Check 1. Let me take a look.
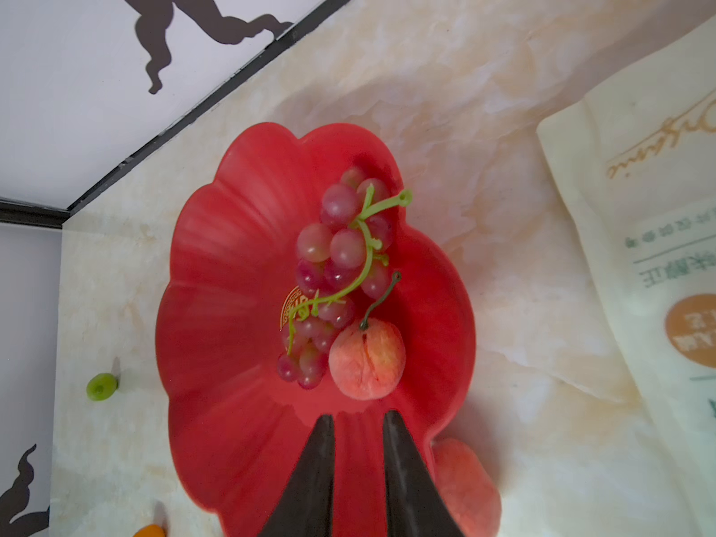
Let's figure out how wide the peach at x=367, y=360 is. 4.1 cm
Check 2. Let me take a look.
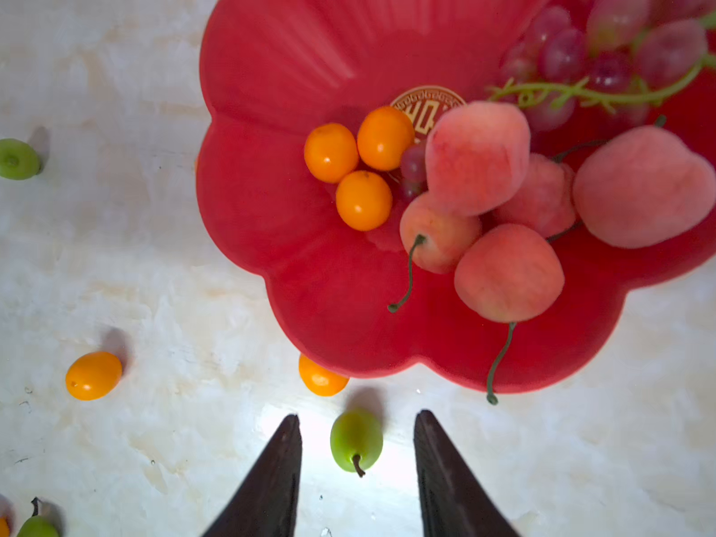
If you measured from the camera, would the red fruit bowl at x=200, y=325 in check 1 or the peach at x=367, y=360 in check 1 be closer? The peach
